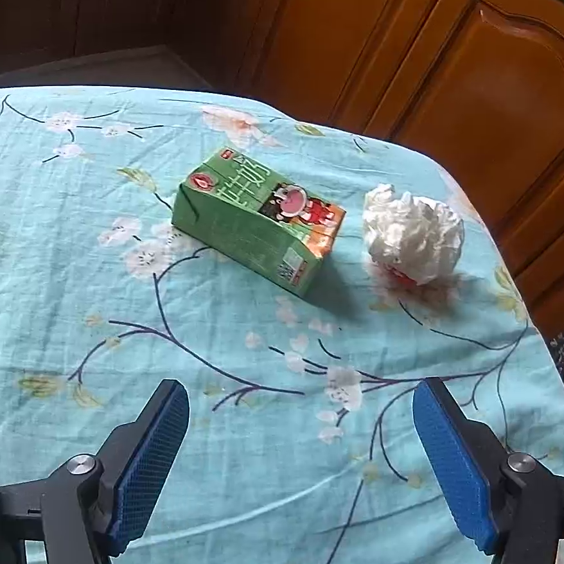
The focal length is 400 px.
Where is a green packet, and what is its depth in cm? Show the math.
Location: (243, 209)
Opposite edges: (187, 177), (326, 255)
Size in the image = √((326 - 187)² + (255 - 177)²) = 159 px
True size ≈ 8.8 cm
Distance = focal length · true size / size in the image = 400 · 8.8 / 159 = 22.1 cm
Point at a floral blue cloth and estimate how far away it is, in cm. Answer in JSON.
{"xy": [4, 290], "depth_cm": 17.0}
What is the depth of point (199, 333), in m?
0.199
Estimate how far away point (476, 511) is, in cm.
6.8
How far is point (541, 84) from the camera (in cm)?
53.5
